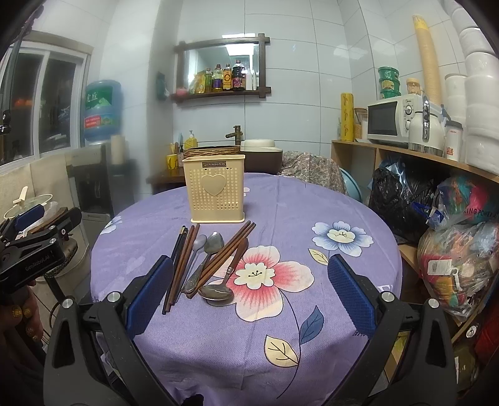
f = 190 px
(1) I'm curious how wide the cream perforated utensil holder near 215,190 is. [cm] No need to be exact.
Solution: around 13 cm
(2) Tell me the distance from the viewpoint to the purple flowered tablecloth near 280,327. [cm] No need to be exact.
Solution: around 19 cm
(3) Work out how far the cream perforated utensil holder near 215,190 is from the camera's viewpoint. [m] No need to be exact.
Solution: around 0.43 m
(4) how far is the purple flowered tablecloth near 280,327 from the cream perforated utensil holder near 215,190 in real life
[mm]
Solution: around 317 mm
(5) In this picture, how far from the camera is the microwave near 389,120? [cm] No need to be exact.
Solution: around 74 cm
